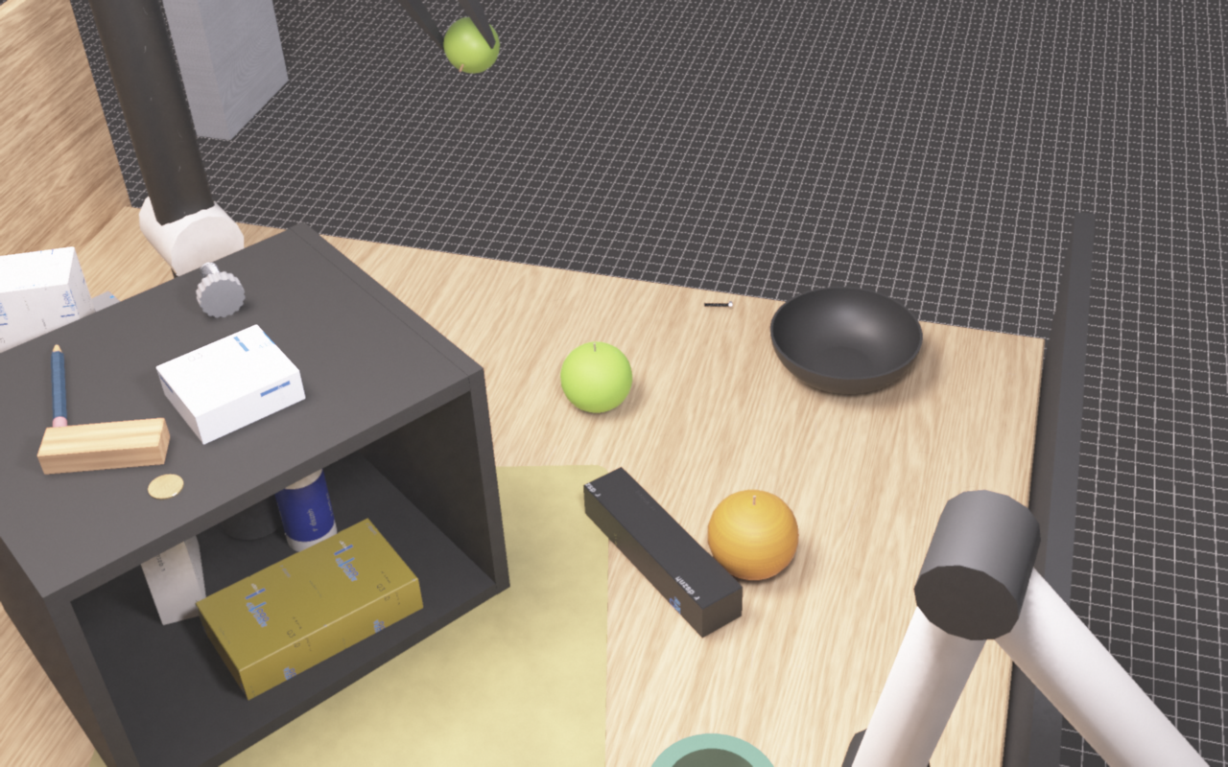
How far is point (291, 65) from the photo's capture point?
3873 mm

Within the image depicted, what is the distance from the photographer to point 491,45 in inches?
64.75

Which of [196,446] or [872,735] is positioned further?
[196,446]

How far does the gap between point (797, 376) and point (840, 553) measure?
22.6cm

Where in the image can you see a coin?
(165, 487)

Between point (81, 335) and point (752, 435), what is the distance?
65.8 cm

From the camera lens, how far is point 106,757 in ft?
3.70

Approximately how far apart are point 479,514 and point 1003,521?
57.1 centimetres

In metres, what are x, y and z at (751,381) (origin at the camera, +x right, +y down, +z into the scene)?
(0.149, -0.003, 1.526)

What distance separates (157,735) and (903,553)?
0.68m

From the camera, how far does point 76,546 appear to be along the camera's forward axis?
3.285 feet

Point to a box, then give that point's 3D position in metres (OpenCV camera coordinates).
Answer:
(230, 383), at (-0.296, 0.000, 1.088)

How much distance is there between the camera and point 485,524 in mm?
1246

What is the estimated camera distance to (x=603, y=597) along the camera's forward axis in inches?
50.91

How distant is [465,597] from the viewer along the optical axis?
1279 mm

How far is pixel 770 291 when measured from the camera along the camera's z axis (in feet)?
9.83

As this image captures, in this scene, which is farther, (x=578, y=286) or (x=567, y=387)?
(x=578, y=286)

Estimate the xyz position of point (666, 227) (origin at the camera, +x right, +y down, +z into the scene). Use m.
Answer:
(0.119, -0.353, 3.198)
